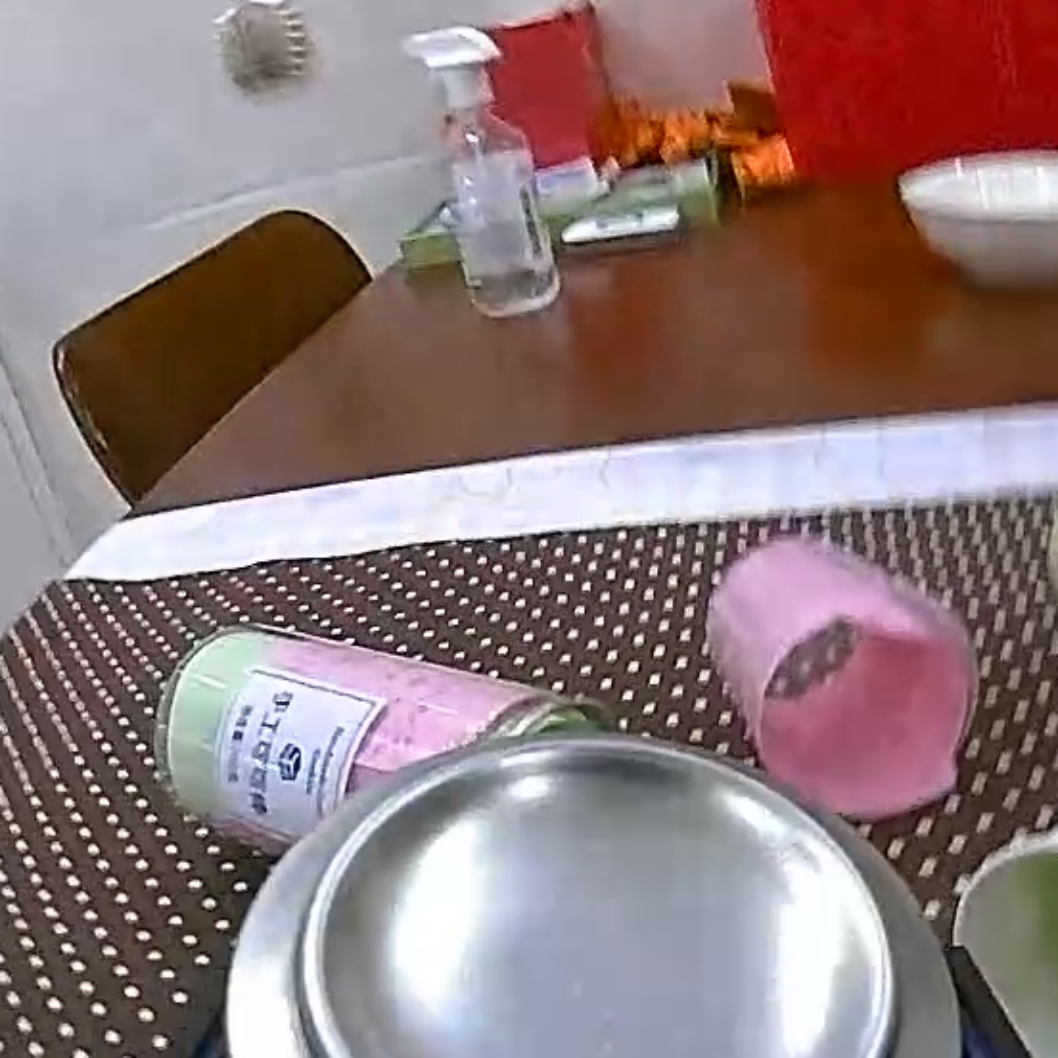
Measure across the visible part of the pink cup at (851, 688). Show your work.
True span ≈ 8.2 cm
Opposite edges: (710, 613), (959, 746)
Span in pixels = √((959 - 710)² + (746 - 613)²) = 282 px
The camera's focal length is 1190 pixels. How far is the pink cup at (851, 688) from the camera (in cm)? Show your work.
Depth = focal length · true span / span in pixels = 1190 · 8.2 / 282 = 34.6 cm
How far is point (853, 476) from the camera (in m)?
0.503
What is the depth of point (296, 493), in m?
0.616
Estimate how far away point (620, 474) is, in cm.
54.8
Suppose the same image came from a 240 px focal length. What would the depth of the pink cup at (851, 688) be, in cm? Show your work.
Depth = focal length · true span / span in pixels = 240 · 8.2 / 282 = 7.0 cm
